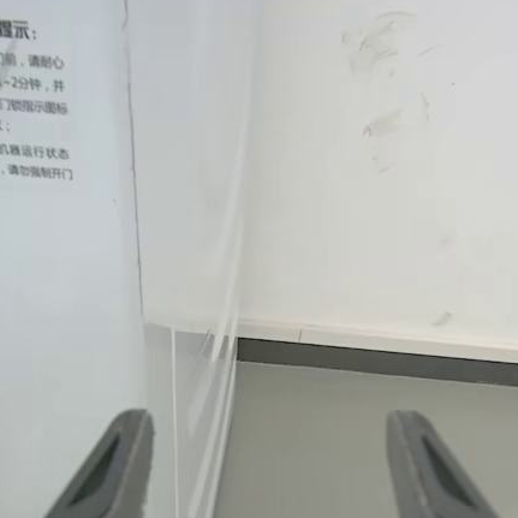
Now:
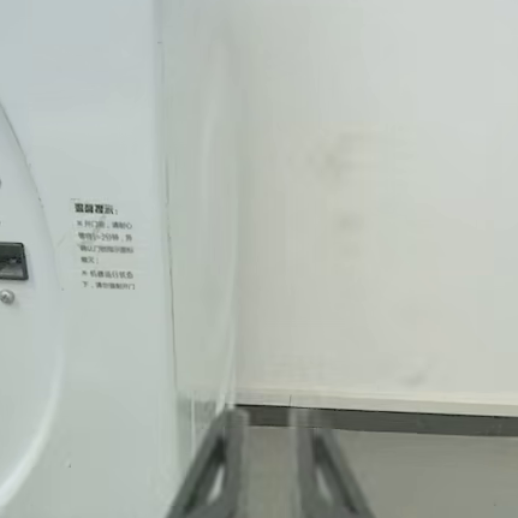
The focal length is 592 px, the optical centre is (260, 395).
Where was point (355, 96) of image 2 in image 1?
out of view
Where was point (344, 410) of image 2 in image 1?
[366, 350]
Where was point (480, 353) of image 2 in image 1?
out of view
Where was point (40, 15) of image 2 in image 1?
out of view
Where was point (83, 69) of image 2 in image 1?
out of view
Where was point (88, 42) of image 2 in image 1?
out of view
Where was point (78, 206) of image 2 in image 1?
out of view
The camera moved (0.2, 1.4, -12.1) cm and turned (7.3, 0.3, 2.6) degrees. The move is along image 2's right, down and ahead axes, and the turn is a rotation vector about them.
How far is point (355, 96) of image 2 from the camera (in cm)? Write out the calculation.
Same point in image 1: out of view, so can't triangulate
Estimated depth ≈ 83.1 cm
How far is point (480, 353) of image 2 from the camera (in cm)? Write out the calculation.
Same point in image 1: out of view, so can't triangulate
Estimated depth ≈ 99.4 cm
